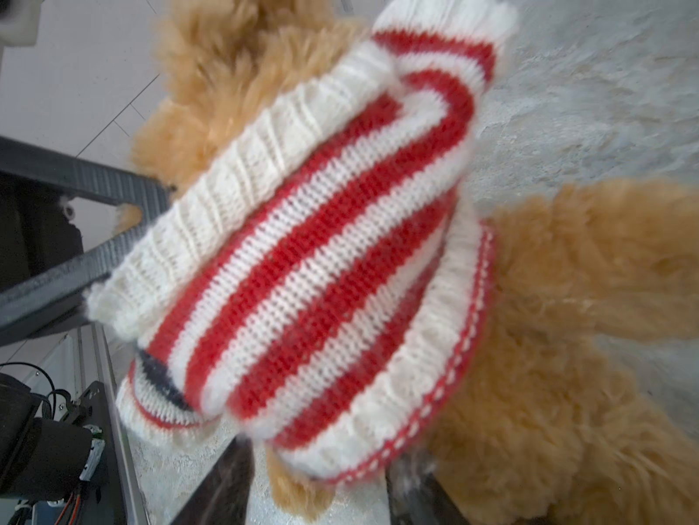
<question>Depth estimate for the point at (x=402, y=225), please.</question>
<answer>65 mm.</answer>
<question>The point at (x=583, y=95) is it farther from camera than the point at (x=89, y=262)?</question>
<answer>Yes.</answer>
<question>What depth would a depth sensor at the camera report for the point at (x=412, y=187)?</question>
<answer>66 mm.</answer>
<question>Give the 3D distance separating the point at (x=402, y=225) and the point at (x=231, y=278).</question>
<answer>38 mm.</answer>
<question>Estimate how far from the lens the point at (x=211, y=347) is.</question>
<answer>61 mm.</answer>
